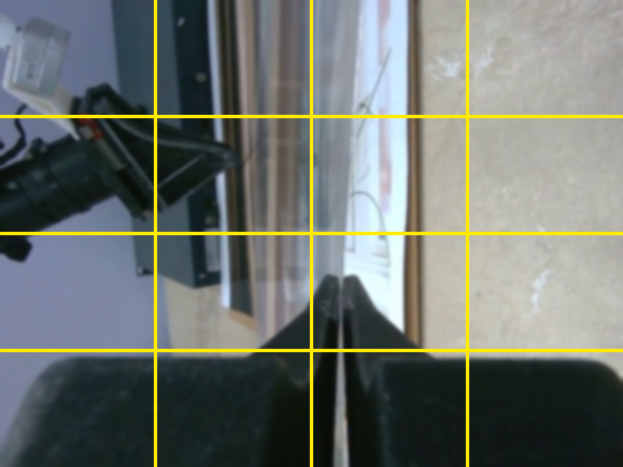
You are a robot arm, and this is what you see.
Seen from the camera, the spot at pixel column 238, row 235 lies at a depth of 47.7 cm.
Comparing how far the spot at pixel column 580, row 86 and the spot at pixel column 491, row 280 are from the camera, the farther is the spot at pixel column 491, row 280.
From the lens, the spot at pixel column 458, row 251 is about 24.2 cm away.
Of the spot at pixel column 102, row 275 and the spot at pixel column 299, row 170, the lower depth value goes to the spot at pixel column 299, row 170.
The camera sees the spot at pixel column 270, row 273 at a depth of 41.8 cm.
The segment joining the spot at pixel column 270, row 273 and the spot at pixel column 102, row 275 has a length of 45.4 cm.
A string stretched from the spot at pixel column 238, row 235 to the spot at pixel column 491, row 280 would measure 30.9 cm.
